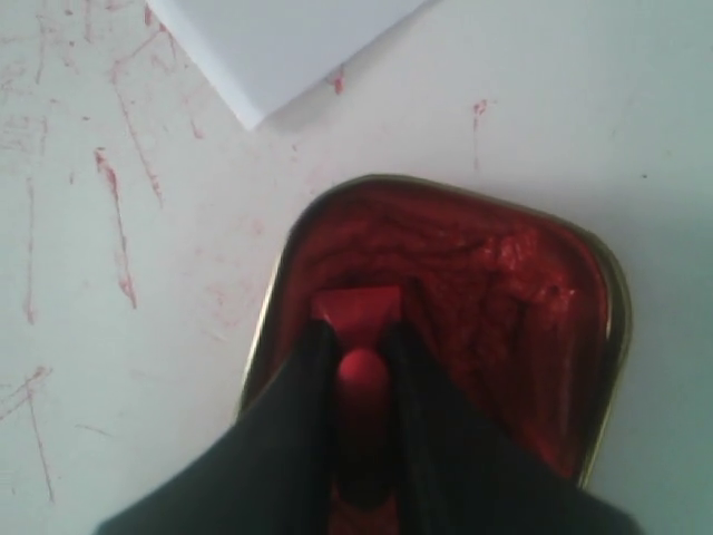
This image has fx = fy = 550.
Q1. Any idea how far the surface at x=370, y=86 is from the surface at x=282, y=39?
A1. 2.9 centimetres

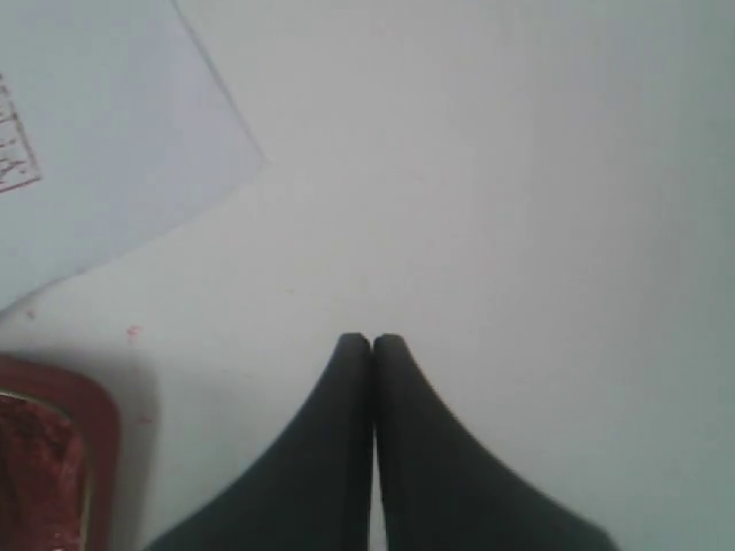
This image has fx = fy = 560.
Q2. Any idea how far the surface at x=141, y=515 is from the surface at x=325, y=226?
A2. 14.3 centimetres

